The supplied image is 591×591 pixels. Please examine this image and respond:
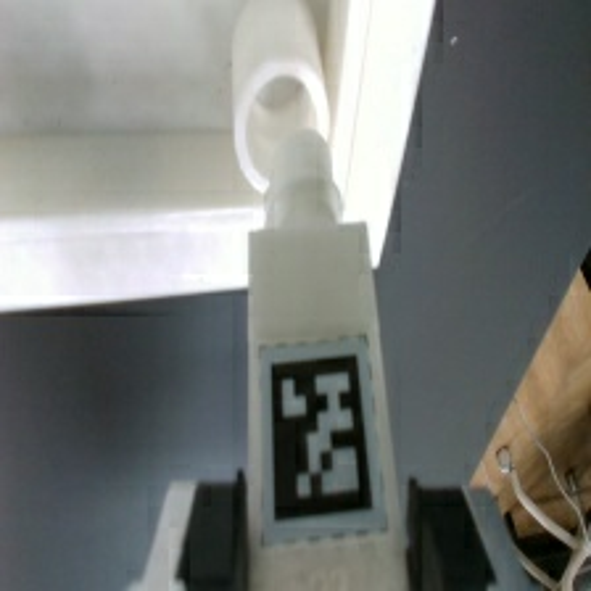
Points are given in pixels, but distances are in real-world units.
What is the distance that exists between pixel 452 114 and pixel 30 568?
1.120 feet

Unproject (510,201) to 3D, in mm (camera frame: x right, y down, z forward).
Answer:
(111, -26, 220)

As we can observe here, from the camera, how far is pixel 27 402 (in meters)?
0.229

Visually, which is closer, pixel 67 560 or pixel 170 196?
pixel 170 196

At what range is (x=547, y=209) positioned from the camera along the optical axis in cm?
22.7

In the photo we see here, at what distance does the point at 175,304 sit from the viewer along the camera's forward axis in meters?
0.214

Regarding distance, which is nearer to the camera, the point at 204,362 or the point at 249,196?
the point at 249,196

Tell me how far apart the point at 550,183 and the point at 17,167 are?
0.796 ft

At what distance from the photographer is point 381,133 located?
5.85 inches

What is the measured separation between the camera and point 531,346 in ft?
0.947

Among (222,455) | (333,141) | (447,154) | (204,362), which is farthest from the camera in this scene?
(222,455)

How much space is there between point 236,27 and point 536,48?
12.9cm

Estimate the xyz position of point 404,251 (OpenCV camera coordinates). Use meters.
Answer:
(0.056, -0.012, 0.223)

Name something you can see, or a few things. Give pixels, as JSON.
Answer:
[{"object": "held leg", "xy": [315, 317]}]

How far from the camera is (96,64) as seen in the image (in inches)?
5.88

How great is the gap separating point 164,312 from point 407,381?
160mm

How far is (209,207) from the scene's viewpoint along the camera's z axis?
6.04 inches

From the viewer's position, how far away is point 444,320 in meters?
0.257
